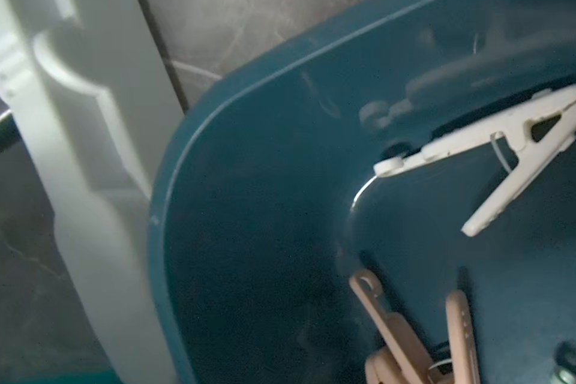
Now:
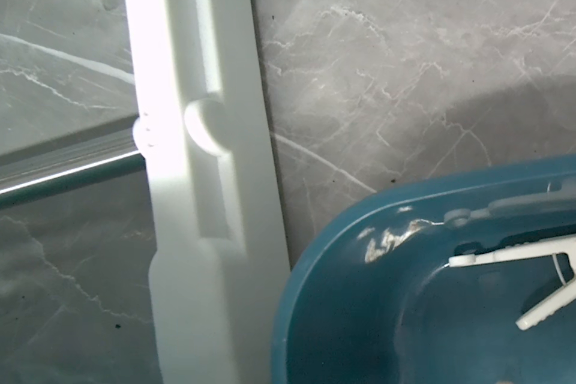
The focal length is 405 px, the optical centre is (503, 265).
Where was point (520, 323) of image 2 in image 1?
[466, 229]
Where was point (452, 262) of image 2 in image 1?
[378, 171]
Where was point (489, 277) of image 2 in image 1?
[428, 181]
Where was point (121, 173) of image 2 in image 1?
hidden
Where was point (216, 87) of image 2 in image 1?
[70, 11]
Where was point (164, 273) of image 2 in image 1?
[70, 238]
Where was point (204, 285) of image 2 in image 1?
[110, 244]
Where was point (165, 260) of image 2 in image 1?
[66, 223]
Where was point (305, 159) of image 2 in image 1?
[209, 84]
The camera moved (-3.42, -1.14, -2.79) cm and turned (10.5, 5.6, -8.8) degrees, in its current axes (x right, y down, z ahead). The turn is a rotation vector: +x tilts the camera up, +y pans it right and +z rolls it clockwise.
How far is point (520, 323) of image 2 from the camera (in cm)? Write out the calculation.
Same point in image 1: (466, 229)
Lens distortion: small
Corrected for the turn = (466, 229) rotated by (-10.5, -5.6, 8.8) degrees = (426, 295)
Disparity in x = 426 - 520 = -94 px
Pixels from centre = 426 - 503 = -77 px
Depth = (focal length · move right - pixels from centre · move ahead) / disparity = (405 · (-3.42) - (-77) · (-2.79)) / (-94) = (-1385.1 - 214.83) / (-94) = -1599.93 / (-94) = 17.0 cm
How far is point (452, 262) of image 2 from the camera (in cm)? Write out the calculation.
Same point in image 1: (378, 171)
Lens distortion: small, but non-square pixels can throw off triangulation
Depth ≈ 17.6 cm
